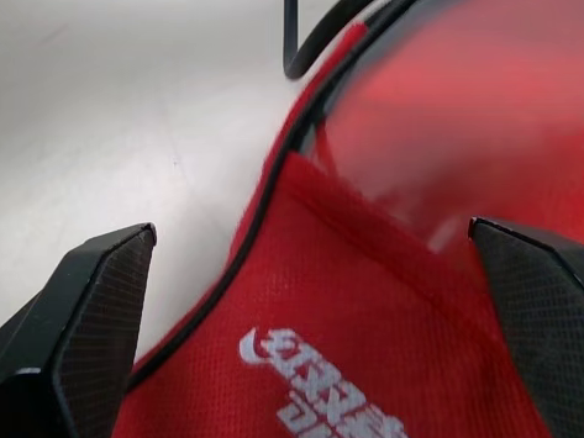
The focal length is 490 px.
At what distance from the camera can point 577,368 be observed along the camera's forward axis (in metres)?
0.074

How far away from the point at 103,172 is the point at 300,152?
0.296 ft

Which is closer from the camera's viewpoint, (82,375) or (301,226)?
(82,375)

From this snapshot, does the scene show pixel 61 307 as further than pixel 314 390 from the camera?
No

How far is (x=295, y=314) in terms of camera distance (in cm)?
10.8

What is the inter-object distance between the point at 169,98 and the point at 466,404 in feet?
0.509

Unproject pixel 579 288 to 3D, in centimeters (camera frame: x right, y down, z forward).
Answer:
(4.1, 1.0, 7.3)

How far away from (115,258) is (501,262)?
6.9 cm

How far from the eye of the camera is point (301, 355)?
103mm

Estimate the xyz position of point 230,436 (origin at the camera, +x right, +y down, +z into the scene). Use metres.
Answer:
(-0.012, 0.043, 0.097)

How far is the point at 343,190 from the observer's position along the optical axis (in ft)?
0.390

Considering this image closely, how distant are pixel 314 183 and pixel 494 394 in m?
0.059

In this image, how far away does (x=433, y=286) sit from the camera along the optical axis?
108 millimetres

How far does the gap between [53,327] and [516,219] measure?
97 mm

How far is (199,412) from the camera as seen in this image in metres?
0.100

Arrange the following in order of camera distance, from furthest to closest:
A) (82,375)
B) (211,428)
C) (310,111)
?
(310,111)
(211,428)
(82,375)

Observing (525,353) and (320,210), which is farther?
(320,210)

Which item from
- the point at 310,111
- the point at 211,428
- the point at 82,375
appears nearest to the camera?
the point at 82,375

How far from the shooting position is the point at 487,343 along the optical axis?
10.1 centimetres

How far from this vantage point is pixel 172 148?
17.9 cm

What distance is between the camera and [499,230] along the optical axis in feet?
0.311

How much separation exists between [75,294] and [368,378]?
2.35 inches

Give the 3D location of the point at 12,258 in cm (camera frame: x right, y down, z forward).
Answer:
(-9.9, 1.4, 16.7)
